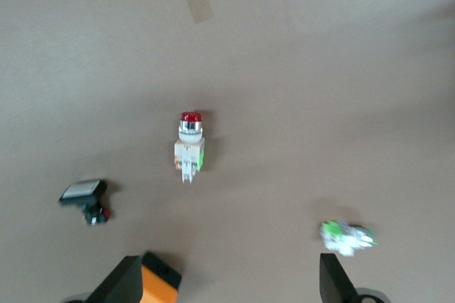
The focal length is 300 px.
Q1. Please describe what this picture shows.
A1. Several small components, including one with a red top and a white body, lie spread out on a plain greyish-beige surface, with dark gripper parts and an orange and black object visible along the bottom edge.

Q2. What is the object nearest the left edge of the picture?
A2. It is a small black component with a light grey rectangular face and a touch of red.

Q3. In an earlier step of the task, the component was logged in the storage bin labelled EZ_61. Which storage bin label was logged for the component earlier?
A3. EZ_61

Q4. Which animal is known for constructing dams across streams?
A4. The beaver

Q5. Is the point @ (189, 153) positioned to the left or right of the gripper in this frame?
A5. Left.

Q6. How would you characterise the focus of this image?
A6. The image is somewhat soft, and fine details are blurred.

